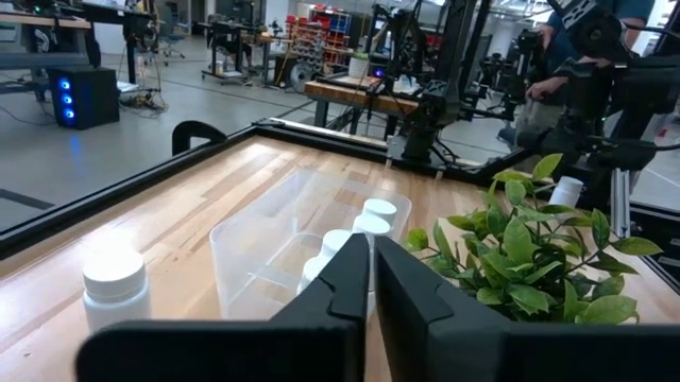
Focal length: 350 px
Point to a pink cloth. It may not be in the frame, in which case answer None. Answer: None
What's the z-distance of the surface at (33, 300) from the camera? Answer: 28.0 cm.
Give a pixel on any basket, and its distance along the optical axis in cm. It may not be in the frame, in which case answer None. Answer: (267, 249), 38.0 cm
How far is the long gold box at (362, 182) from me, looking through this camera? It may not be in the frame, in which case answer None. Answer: None
